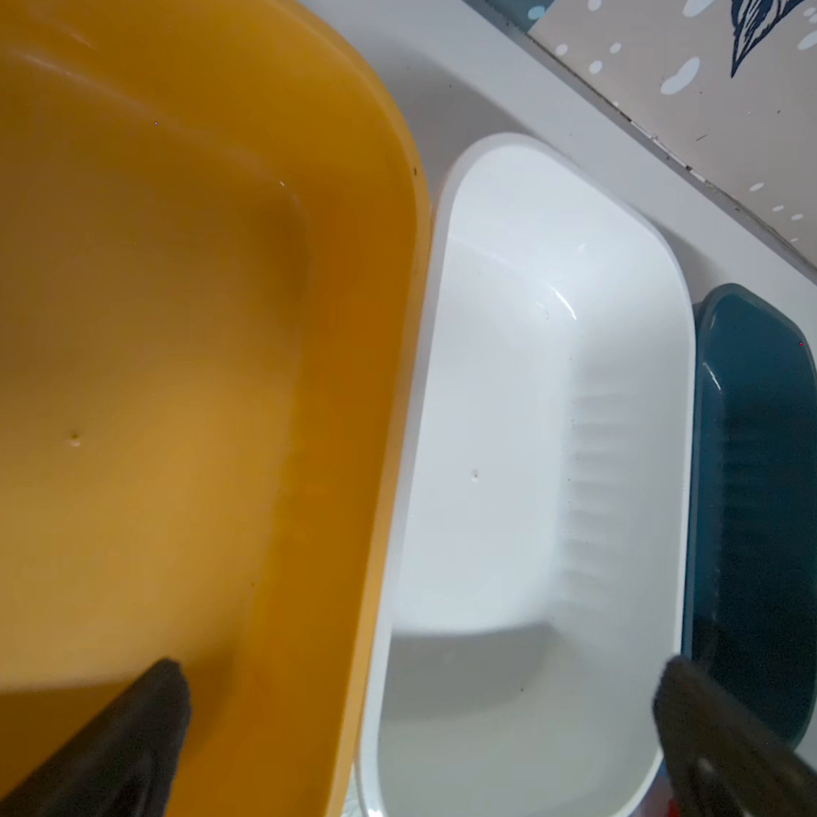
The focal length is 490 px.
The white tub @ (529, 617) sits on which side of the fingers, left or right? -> right
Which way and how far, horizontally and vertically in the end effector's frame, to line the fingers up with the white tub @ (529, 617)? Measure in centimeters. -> 6.1 to the right and 12.5 down
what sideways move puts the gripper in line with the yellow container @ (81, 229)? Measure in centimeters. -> 10.8 to the left
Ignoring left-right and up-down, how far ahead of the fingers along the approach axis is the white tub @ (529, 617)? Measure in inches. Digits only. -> 4.8
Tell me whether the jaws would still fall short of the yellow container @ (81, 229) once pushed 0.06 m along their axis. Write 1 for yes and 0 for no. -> 1
